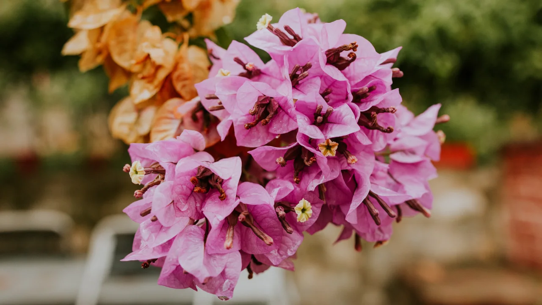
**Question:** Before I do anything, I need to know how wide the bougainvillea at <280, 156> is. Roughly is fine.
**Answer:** Approx. 16 centimetres.

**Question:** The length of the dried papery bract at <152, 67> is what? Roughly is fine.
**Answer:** Approx. 4 centimetres.

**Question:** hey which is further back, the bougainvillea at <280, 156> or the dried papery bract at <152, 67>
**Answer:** The dried papery bract.

